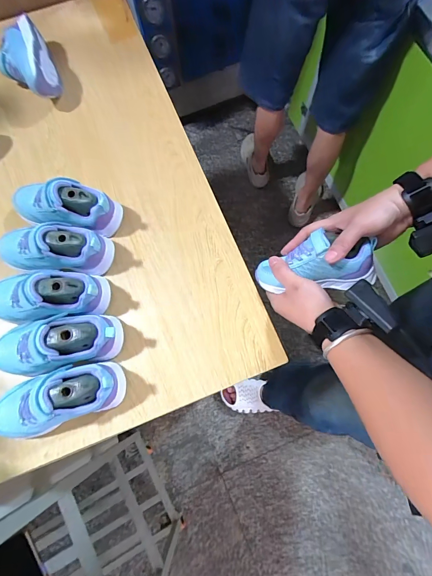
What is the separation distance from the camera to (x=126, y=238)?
1.591 ft

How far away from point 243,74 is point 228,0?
532 mm

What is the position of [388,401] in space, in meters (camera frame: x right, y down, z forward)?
(0.170, 0.112, 0.308)

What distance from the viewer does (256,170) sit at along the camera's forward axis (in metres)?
1.33

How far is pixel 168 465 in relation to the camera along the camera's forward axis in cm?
107.1

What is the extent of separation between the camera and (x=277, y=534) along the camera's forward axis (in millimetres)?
1030

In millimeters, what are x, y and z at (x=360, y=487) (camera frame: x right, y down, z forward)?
(490, 676, 1062)

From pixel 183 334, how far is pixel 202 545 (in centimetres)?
96.2

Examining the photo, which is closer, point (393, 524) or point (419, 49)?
point (419, 49)

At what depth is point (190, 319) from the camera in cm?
45.1

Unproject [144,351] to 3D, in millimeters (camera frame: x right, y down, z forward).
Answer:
(-101, 89, 439)

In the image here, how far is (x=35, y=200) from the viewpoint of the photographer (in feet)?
1.46

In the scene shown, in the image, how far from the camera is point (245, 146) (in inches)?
53.51

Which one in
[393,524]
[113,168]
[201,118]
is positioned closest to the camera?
[113,168]

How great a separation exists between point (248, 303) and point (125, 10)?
61.0 cm

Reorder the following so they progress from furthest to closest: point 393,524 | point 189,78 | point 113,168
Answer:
point 189,78
point 393,524
point 113,168

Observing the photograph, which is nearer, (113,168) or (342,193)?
(113,168)

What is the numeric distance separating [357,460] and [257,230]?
92.1cm

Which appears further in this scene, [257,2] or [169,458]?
[169,458]

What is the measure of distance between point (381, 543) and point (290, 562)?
30.2 cm

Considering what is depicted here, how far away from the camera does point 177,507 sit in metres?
1.03

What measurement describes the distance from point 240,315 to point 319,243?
0.15m

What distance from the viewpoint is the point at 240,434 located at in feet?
3.63
